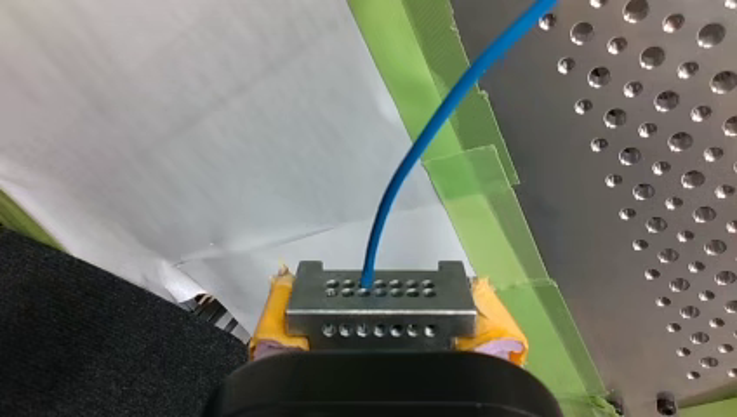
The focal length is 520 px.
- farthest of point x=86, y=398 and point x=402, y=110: point x=86, y=398
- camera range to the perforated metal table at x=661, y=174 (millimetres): 234
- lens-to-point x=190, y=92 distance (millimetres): 310
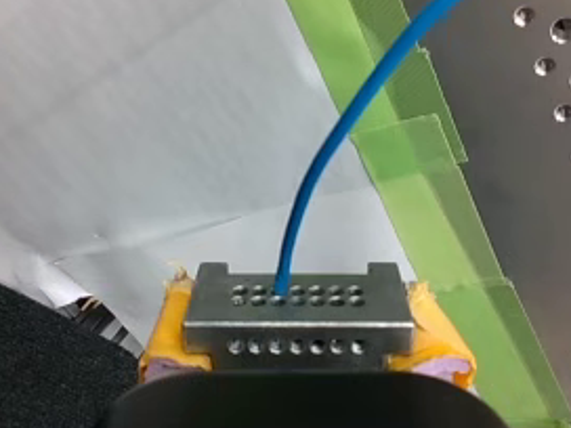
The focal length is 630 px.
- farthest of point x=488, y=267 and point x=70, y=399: point x=70, y=399
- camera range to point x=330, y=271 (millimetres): 331
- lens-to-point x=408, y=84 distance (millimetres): 249
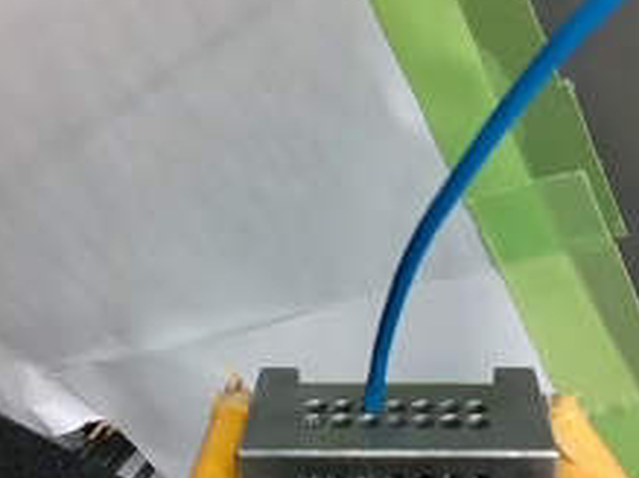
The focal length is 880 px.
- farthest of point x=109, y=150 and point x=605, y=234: point x=109, y=150
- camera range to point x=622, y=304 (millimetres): 270
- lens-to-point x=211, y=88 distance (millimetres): 294
